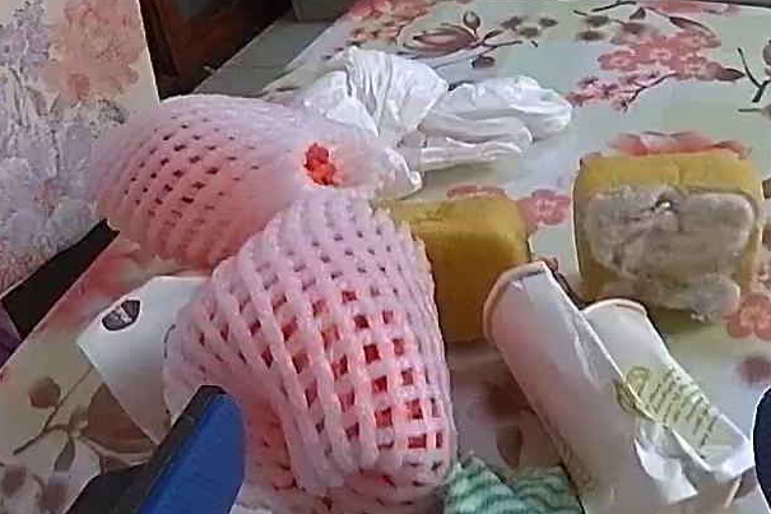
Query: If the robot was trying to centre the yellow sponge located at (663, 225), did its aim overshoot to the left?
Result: Yes.
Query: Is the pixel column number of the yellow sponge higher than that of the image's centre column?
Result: Yes.
